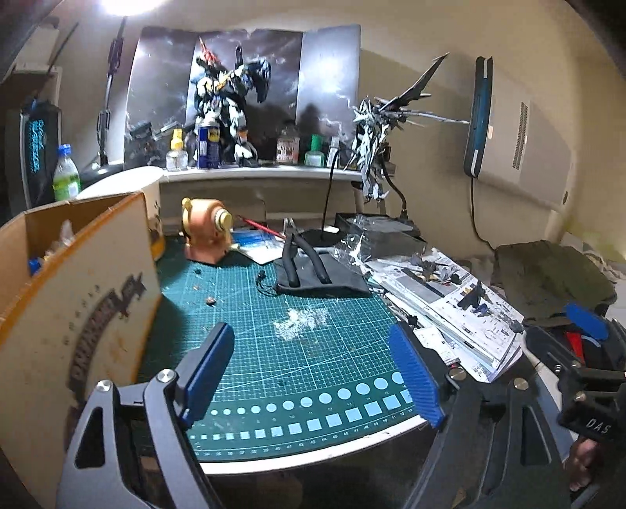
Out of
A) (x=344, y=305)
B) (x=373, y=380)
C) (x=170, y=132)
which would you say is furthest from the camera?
(x=170, y=132)

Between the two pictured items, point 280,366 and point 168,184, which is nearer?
point 280,366

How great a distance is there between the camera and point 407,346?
9.0 cm

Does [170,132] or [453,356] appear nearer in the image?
[453,356]

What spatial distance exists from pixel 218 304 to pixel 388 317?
0.23 meters

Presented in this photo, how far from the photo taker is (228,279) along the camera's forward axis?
1.146 feet

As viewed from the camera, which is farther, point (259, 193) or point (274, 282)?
point (259, 193)

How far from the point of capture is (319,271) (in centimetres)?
35.8

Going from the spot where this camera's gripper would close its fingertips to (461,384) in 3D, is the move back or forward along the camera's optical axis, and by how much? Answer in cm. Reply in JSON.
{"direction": "back", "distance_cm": 6.8}

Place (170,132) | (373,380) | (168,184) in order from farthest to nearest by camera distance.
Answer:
(168,184) → (170,132) → (373,380)

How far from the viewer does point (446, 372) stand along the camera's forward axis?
0.07m

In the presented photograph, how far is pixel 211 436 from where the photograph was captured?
0.15 meters

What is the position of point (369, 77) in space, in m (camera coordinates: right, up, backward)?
(0.162, 0.518, -0.518)

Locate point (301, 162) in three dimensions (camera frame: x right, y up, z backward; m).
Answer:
(-0.025, 0.234, -0.535)

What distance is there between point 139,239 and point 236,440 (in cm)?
22.0

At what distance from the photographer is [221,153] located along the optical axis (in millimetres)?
435

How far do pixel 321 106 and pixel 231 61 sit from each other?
0.26 metres

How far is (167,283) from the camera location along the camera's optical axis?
320 millimetres

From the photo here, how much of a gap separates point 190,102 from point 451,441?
2.178 ft

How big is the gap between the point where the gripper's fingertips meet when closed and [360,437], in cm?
12.5

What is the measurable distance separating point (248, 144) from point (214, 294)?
31.3 centimetres

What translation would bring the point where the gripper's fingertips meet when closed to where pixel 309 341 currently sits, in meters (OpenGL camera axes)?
(-0.002, -0.053, -0.131)

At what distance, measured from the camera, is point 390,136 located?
2.036ft

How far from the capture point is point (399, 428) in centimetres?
17.0

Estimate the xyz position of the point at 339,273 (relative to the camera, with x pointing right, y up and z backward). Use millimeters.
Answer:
(42, -18, -372)

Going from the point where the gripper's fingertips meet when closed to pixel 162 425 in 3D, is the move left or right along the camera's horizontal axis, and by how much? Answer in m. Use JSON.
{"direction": "left", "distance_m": 0.041}

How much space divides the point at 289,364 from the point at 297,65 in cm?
64.3
